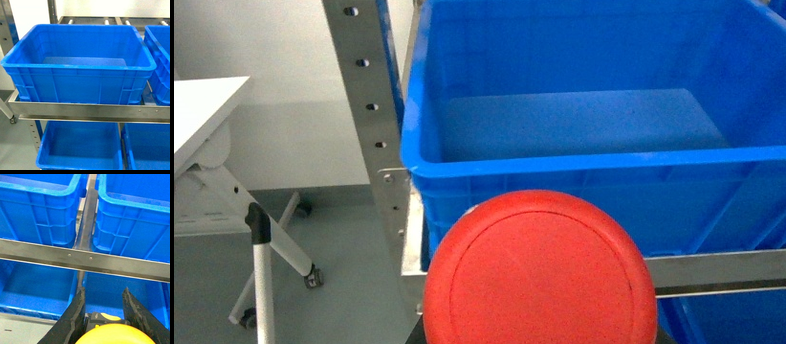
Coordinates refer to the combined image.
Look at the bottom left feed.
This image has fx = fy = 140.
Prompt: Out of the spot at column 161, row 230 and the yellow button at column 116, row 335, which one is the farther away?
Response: the spot at column 161, row 230

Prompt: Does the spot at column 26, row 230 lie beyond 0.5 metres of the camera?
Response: no

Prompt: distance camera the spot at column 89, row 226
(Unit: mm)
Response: 417 millimetres

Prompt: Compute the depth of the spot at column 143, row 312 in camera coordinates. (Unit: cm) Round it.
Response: 7 centimetres

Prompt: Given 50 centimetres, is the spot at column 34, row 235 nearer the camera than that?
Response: yes

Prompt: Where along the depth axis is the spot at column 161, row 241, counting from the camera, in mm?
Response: 290 millimetres

